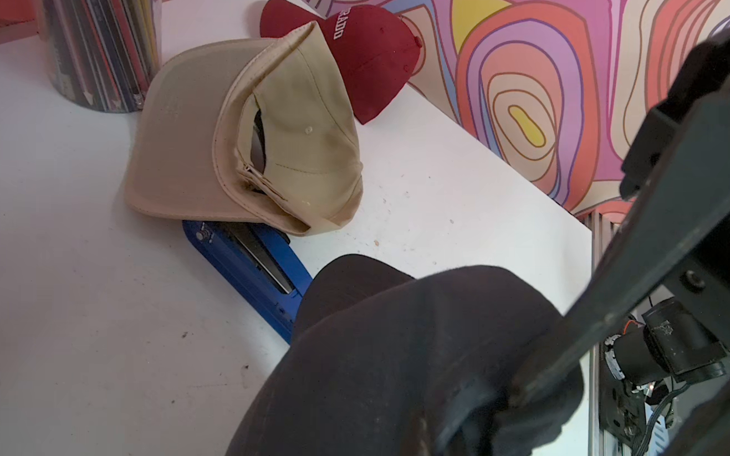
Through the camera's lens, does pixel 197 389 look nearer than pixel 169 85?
Yes

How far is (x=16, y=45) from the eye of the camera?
0.411 metres

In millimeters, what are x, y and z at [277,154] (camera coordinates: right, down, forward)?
(-88, -74, 419)

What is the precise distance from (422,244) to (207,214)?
9.32 inches

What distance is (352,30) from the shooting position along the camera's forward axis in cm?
51.4

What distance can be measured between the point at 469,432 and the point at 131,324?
0.299 meters

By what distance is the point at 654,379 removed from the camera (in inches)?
15.90

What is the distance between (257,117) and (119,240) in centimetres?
15.4

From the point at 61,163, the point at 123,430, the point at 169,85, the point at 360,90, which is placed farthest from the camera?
the point at 360,90

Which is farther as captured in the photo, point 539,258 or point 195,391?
point 539,258

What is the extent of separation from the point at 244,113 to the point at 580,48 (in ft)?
1.656

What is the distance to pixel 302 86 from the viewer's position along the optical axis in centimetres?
40.3

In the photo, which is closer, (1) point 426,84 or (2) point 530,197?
(2) point 530,197

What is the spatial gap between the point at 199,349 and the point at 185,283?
0.055 meters

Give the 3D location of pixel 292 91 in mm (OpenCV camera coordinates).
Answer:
(-70, -133, 400)

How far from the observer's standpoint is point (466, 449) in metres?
0.078

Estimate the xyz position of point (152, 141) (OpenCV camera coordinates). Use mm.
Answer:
(-191, -76, 383)

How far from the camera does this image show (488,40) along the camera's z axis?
59.7 cm

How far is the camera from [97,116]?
0.399 metres

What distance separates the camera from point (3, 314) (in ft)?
0.967

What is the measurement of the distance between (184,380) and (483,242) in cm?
36.3

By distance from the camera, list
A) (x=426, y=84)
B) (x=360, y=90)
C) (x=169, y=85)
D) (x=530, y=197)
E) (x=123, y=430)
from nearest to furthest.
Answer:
(x=123, y=430) → (x=169, y=85) → (x=360, y=90) → (x=530, y=197) → (x=426, y=84)

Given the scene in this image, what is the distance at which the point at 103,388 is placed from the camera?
0.289 meters
